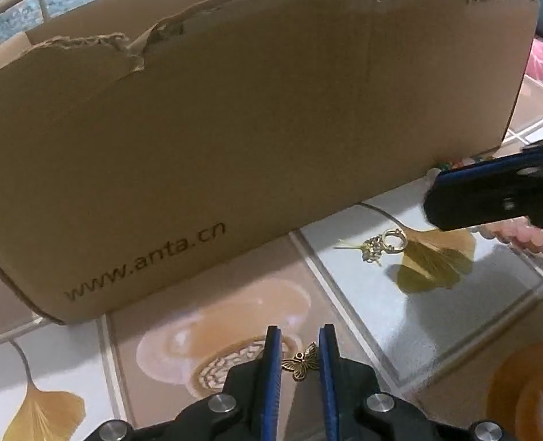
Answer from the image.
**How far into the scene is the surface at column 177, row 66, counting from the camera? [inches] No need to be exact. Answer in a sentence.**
The surface at column 177, row 66 sits about 4 inches away.

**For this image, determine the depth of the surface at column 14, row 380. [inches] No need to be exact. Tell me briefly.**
5 inches from the camera.

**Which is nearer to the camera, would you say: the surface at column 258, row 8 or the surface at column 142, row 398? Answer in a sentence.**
The surface at column 258, row 8 is nearer.

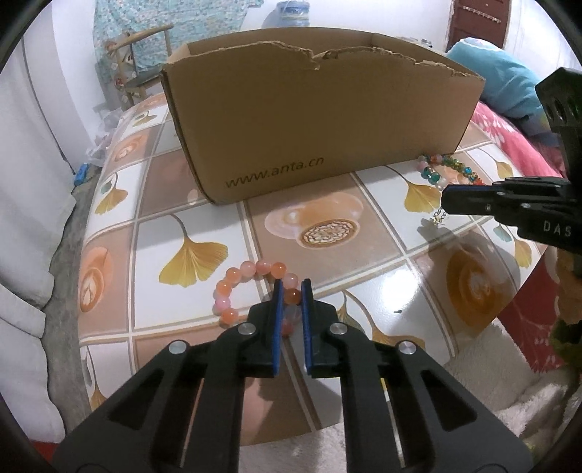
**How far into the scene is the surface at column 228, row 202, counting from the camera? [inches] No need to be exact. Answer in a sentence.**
The surface at column 228, row 202 sits about 7 inches away.

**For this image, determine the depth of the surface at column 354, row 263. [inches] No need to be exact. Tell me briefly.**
6 inches from the camera.

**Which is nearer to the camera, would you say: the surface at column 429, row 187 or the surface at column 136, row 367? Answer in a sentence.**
The surface at column 136, row 367 is nearer.

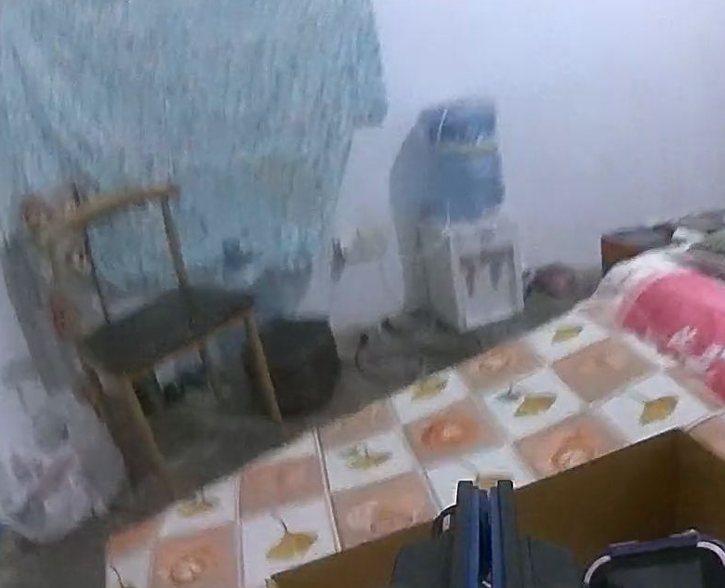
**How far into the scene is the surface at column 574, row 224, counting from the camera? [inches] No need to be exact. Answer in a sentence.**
The surface at column 574, row 224 sits about 84 inches away.

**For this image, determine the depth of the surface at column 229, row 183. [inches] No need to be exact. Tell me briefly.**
72 inches from the camera.

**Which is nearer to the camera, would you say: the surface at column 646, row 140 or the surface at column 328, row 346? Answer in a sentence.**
The surface at column 328, row 346 is nearer.

